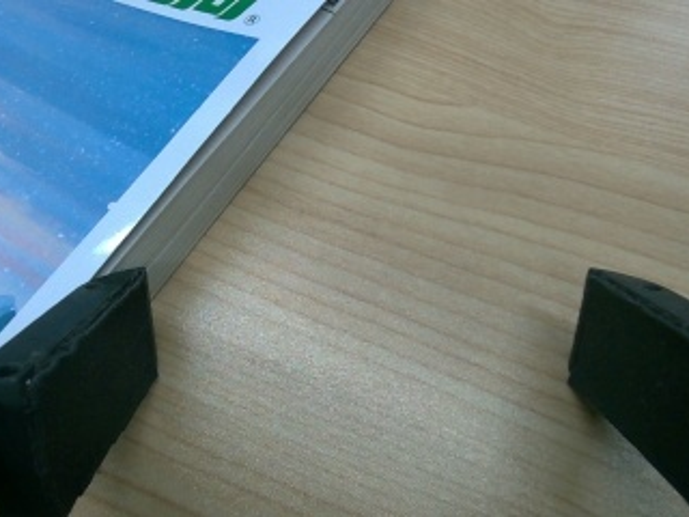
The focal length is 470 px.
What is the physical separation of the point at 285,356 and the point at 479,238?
0.179ft

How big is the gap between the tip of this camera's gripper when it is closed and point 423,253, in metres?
0.02

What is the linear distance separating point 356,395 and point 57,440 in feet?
0.19

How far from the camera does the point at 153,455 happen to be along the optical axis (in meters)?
0.09

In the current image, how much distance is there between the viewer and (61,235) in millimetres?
88

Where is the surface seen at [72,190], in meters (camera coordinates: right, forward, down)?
(-0.056, 0.093, -0.014)

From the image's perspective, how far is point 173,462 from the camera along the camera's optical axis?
89 mm

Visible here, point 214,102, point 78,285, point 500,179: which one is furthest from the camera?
point 500,179

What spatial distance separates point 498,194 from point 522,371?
4.5cm

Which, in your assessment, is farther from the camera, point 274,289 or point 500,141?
point 500,141

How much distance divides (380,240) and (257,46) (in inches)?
2.15

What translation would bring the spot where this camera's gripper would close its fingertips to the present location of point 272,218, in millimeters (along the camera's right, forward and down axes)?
(-21, 3, -16)

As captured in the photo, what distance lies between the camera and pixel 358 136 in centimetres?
12.9

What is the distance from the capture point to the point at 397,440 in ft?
0.31

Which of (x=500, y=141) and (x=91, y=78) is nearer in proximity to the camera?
(x=91, y=78)

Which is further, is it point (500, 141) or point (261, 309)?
point (500, 141)

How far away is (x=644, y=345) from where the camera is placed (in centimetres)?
7.1

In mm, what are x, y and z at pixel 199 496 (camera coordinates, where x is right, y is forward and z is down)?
(-28, 87, 45)

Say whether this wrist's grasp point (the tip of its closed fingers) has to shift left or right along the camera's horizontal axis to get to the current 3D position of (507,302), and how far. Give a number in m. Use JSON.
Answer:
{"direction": "right", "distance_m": 0.033}

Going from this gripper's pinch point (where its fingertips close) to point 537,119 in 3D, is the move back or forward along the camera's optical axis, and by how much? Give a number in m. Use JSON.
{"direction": "forward", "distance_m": 0.021}

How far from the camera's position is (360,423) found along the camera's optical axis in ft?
0.31

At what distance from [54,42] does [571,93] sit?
0.469 ft

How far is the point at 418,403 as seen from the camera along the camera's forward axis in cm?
9.7

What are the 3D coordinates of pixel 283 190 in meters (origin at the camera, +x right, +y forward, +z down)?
(-0.016, 0.120, -0.017)

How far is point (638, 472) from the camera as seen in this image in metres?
0.09

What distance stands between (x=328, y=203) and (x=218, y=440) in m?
0.06

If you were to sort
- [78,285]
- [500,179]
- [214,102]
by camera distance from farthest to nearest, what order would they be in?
[500,179] > [214,102] > [78,285]
